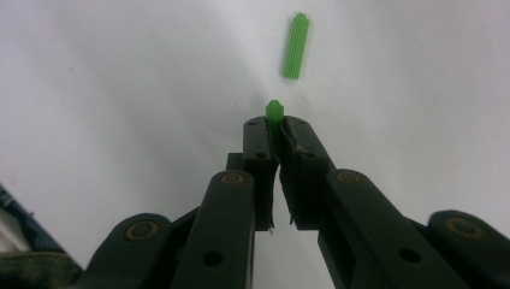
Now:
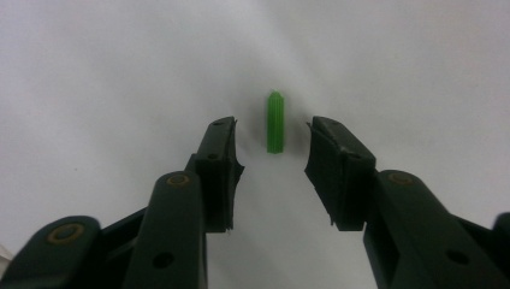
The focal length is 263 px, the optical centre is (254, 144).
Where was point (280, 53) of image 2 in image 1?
out of view
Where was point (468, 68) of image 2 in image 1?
[486, 20]
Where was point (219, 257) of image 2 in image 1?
hidden
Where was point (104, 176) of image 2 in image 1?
[104, 82]
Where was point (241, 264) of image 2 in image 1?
hidden
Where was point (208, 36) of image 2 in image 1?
out of view
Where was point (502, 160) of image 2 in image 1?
[496, 119]
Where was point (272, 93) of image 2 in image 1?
[297, 14]
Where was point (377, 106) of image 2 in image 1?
[395, 47]
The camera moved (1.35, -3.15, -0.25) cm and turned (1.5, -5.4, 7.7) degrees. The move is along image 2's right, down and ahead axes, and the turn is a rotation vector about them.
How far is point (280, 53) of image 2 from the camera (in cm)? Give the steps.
In image 1: out of view, so can't triangulate
Depth ~ 10.5 cm
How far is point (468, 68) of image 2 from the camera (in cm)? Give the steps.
In image 1: (486, 20)
Lens distortion: small
With the camera's turn undone = (486, 20) rotated by (-1.5, 5.4, -7.7) degrees = (510, -16)
Parallax in y = -16 - 68 = -84 px
Pixels from centre = -16 - 144 = -160 px
Depth = (focal length * move down - pixels from centre * move ahead) / parallax = (263 * (-3.15) - (-160) * (-0.25)) / (-84) = (-828.45 - 40) / (-84) = -868.45 / (-84) = 10.3 cm
